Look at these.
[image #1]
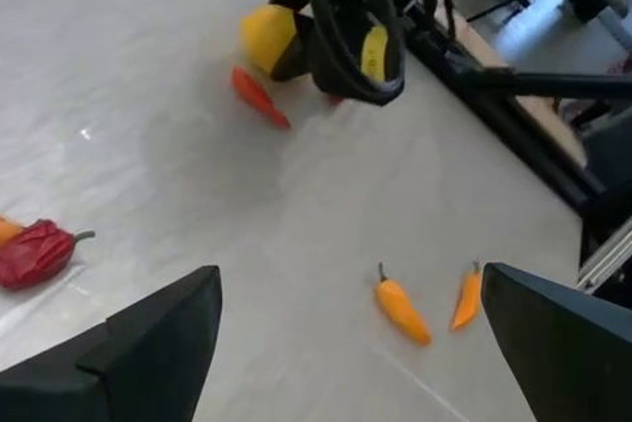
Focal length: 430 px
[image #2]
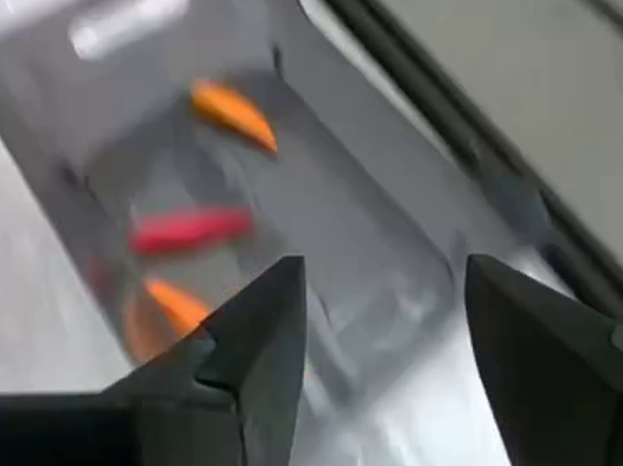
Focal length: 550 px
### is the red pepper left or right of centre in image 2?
left

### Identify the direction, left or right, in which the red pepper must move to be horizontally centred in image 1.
right

